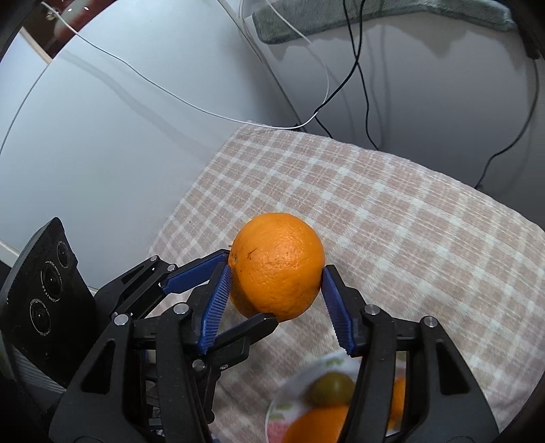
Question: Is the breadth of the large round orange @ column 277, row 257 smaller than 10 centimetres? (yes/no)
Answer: Yes

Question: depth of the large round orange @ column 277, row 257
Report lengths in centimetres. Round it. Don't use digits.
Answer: Ten centimetres

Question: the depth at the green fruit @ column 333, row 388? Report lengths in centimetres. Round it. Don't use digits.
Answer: Eleven centimetres

